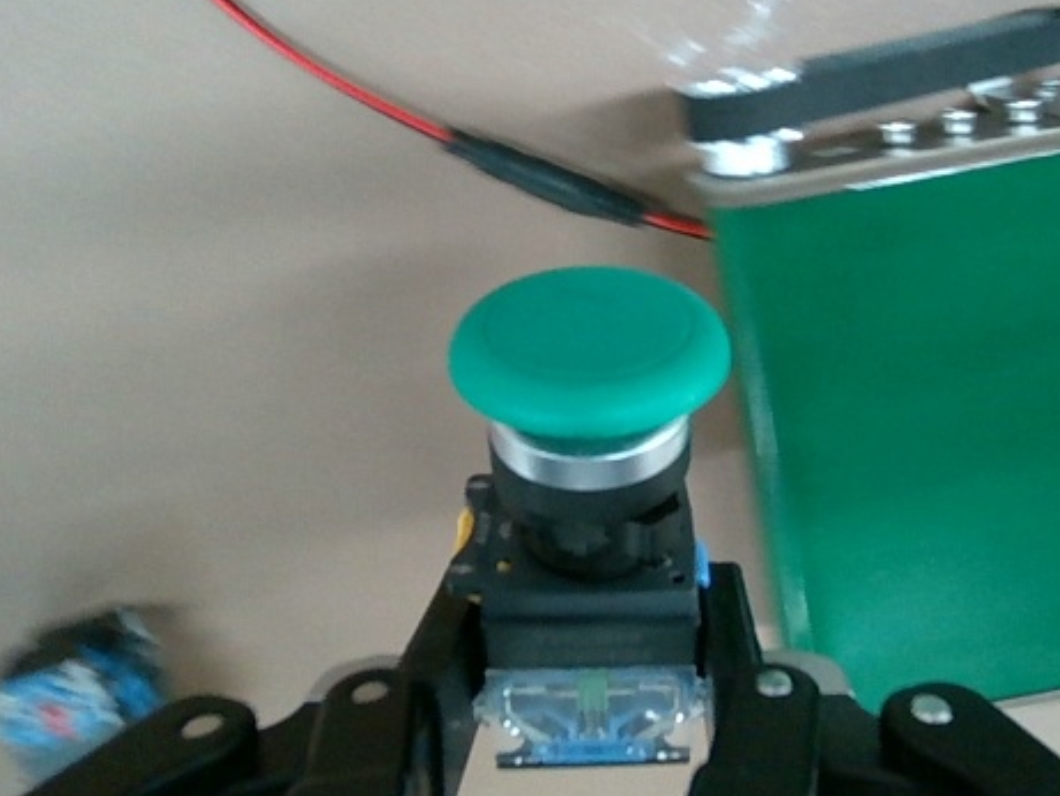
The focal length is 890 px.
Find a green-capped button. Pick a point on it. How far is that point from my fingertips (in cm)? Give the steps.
Where the fingertips would meet: pixel (595, 613), depth ≈ 16.4 cm
Green-capped button: pixel (580, 353), depth ≈ 12.4 cm
Forward = object depth − fingertip depth = 12.4 − 16.4 = -4.0 cm
Right of the fingertips ≈ 0.1 cm
Down from the fingertips ≈ -5.2 cm
Distance = √(forward² + right² + down²) = √((-4.0)² + 0.1² + (-5.2)²) = 6.6 cm
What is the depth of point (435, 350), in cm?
27.2
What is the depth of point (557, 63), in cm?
24.7
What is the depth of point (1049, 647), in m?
0.235
